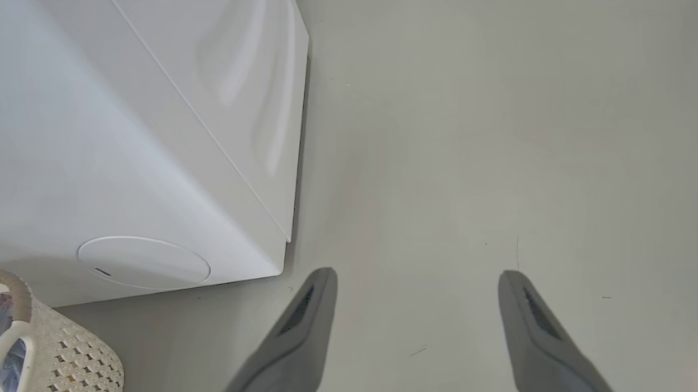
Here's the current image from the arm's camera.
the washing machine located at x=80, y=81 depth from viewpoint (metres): 0.221
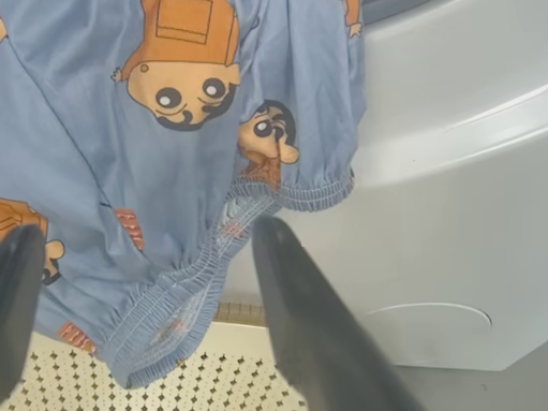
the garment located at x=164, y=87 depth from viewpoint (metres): 0.169
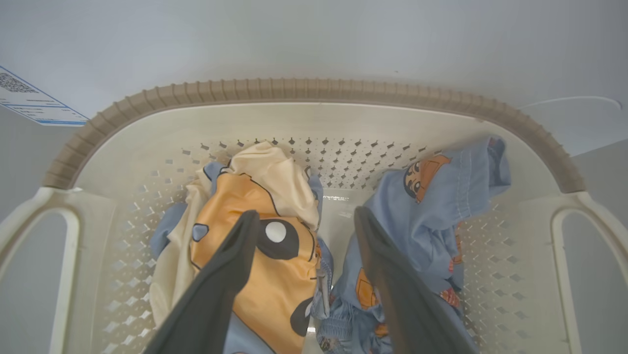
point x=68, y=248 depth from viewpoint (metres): 0.115
